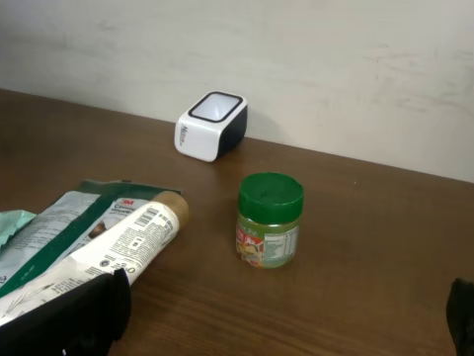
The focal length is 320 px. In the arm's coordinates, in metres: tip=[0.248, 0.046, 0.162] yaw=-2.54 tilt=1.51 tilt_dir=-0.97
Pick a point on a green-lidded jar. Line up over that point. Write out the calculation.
Green-lidded jar: pixel (271, 192)
Going straight down, the gripper lands: below the image
Offset right in the image ≈ -0.003 m
Offset up in the image ≈ 0.206 m
Image right, in the arm's axes = (cos(yaw), sin(yaw)) = (cos(-2.54), sin(-2.54)) = (-0.824, -0.566)
Image up, in the arm's axes = (-sin(yaw), cos(yaw)) = (0.566, -0.824)
Move = offset right × image right + offset up × image up = -0.003 × (-0.824, -0.566) + 0.206 × (0.566, -0.824) = (0.119, -0.168) m
Target = tip + move = (0.248, 0.046) + (0.119, -0.168) = (0.367, -0.122) m
Length of the move = √(0.119² + (-0.168)²) = 0.206 m
Lined up before moving (within 0.02 m)? 0.206 ≥ 0.02, so no
